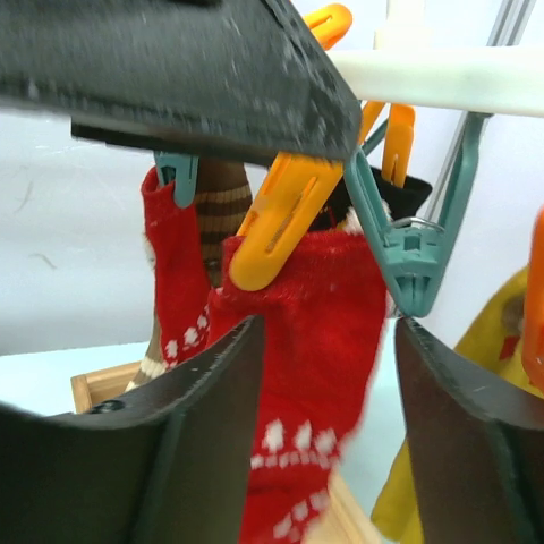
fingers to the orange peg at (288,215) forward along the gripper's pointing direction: 3.7 cm
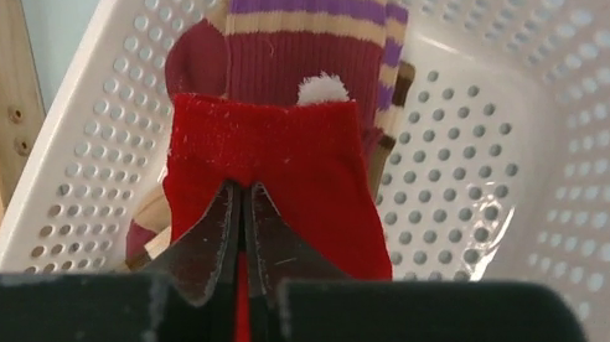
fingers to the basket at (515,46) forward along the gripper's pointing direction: 9.2 cm
